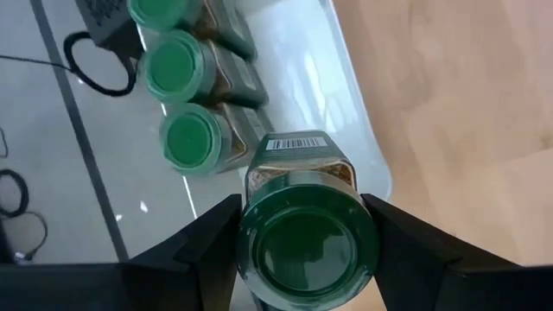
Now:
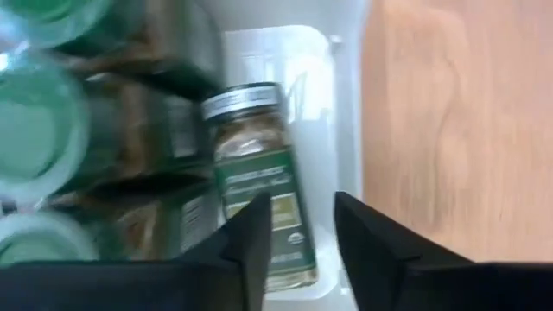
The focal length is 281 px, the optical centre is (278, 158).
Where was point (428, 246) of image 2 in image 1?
on the gripper
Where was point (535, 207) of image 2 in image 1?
[503, 52]
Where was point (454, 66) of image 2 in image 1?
out of view
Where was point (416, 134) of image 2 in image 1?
[391, 33]
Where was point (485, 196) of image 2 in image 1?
[460, 59]
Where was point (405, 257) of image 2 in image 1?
on the gripper
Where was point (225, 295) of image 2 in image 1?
on the gripper
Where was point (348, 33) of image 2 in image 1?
out of view
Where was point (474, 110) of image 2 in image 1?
out of view
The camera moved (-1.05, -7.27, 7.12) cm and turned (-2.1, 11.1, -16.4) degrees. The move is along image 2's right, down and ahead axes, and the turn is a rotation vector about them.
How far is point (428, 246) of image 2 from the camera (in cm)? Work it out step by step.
Match in image 1: it moves with the camera, so can't triangulate
Depth ≈ 6.3 cm
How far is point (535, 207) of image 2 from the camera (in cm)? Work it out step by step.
Match in image 1: (503, 52)
Lens distortion: small
Without the rotation = (503, 52) rotated by (2.1, -11.1, 16.4) degrees = (446, 108)
Shift in y = 108 - 207 = -99 px
Pixels from centre = 108 - 158 = -50 px
Depth = (focal length × move down - pixels from centre × move ahead) / shift = (281 × (-7.27) - (-50) × 7.12) / (-99) = (-2042.87 - (-356)) / (-99) = -1686.87 / (-99) = 17.0 cm
